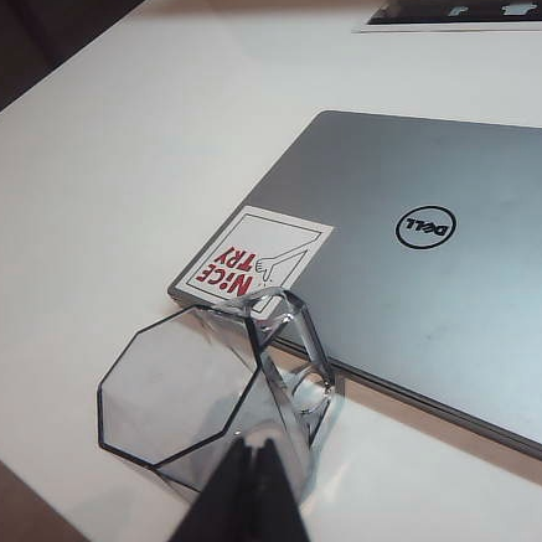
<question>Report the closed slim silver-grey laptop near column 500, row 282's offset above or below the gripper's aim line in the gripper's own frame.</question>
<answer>down 111 millimetres</answer>
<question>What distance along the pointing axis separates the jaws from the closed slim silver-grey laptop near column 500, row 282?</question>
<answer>211 millimetres</answer>
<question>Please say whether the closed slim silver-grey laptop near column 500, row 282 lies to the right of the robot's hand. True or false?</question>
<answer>true</answer>
